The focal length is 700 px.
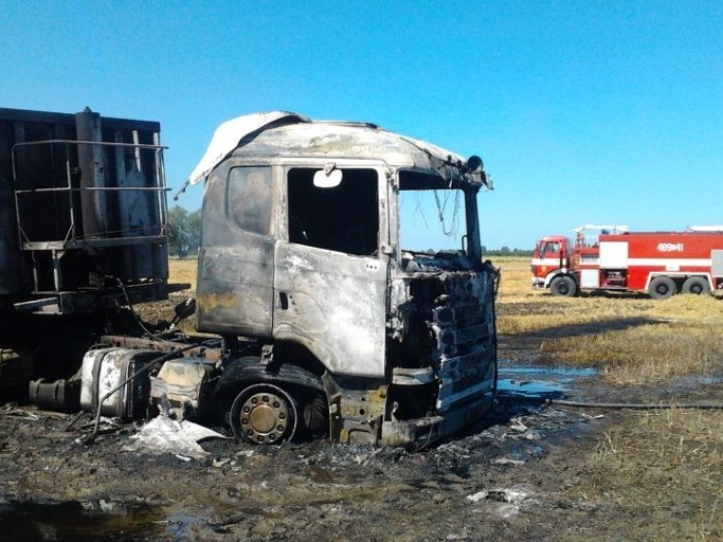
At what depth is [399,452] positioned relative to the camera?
6121 mm

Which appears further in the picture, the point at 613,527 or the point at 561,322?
the point at 561,322

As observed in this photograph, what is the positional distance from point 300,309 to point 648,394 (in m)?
5.48

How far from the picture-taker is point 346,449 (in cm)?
623

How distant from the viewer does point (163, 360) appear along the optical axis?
24.2 ft

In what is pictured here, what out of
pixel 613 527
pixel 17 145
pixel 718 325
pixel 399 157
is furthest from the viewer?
pixel 718 325

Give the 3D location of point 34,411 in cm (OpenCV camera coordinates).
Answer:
(-373, 160, 817)

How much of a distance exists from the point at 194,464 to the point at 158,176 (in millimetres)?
4086

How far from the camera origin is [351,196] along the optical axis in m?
7.56

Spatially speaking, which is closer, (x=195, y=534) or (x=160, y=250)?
(x=195, y=534)

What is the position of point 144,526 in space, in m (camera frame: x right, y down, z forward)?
(-1.51, 1.78, 4.95)

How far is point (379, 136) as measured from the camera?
6.42 meters

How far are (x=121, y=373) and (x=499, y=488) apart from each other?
412 centimetres

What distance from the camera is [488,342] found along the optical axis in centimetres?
708

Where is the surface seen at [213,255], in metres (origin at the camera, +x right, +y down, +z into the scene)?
(-1.38, -0.14, 6.63)

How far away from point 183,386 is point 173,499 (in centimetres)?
172

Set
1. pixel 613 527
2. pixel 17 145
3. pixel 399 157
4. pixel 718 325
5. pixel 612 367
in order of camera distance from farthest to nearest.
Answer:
pixel 718 325 → pixel 612 367 → pixel 17 145 → pixel 399 157 → pixel 613 527

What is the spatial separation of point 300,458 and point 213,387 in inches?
51.8

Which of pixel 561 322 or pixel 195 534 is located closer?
pixel 195 534

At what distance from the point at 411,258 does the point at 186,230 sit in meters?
32.2

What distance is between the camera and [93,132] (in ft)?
26.9

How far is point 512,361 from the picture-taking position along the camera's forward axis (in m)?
12.4

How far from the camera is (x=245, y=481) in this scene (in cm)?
580
